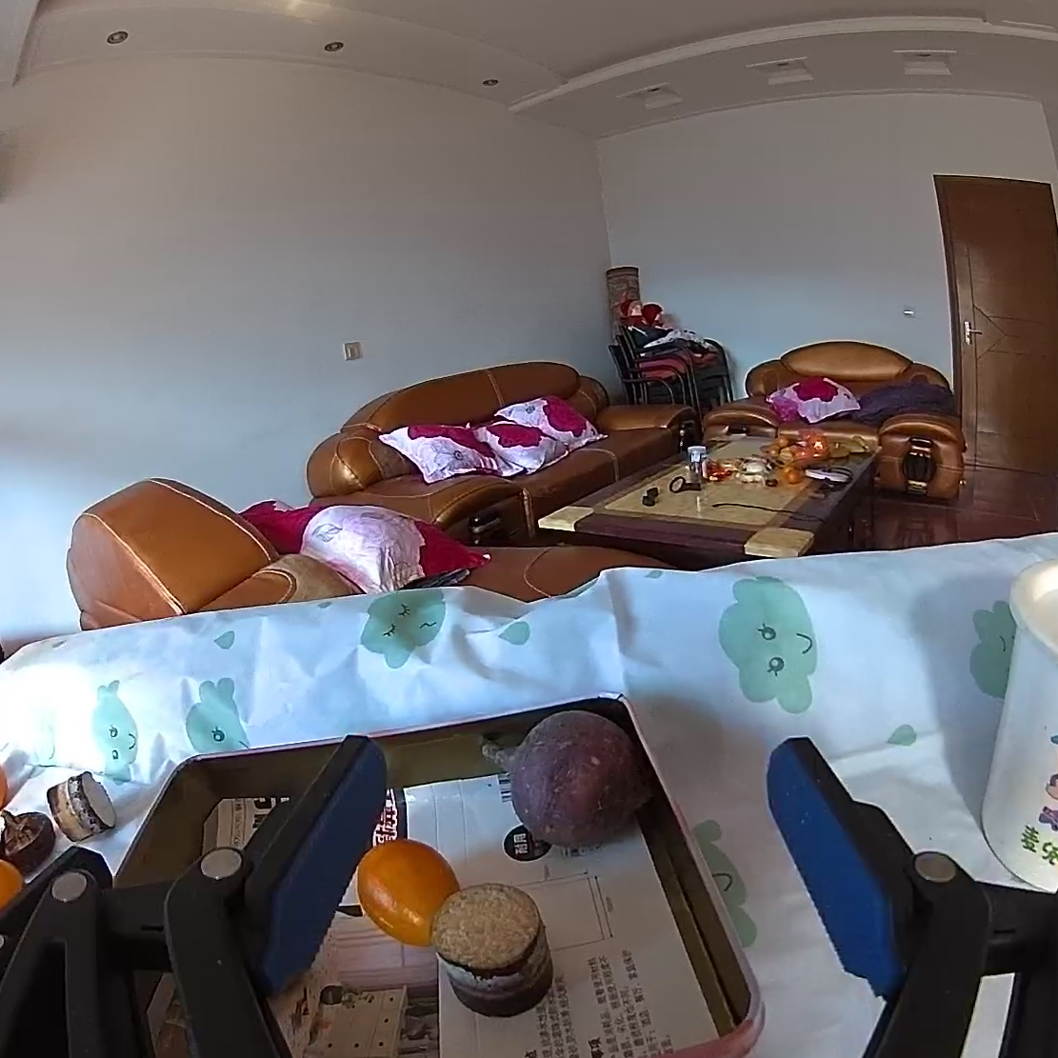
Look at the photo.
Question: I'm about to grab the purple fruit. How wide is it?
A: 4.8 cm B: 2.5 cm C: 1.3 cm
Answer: A

